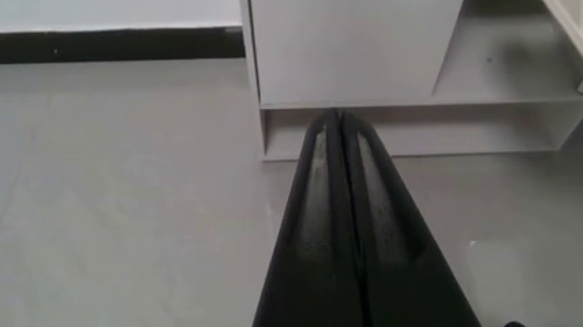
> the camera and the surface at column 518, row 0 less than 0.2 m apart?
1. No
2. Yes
1
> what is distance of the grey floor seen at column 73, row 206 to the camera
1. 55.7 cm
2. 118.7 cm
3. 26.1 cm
1
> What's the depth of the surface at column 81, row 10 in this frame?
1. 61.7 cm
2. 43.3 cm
1
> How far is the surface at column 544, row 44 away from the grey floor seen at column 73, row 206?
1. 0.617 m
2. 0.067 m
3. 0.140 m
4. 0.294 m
1
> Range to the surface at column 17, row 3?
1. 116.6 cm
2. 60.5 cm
2
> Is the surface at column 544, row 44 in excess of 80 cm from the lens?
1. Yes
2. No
2
